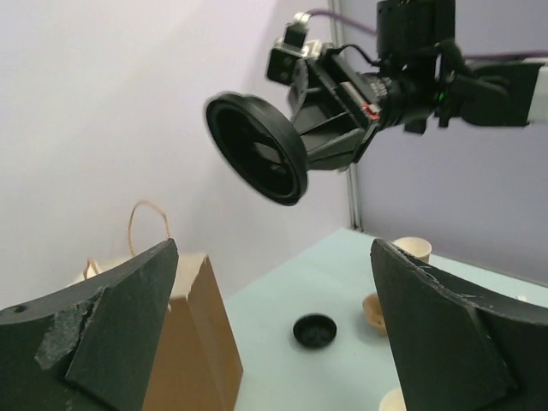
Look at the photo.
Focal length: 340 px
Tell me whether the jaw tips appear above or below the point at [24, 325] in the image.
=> In the image, the jaw tips are above the point at [24, 325].
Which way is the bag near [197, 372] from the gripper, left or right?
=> Pretty sure it's left.
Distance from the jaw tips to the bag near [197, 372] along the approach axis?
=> About 4.7 cm, forward only.
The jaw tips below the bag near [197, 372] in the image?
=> No.
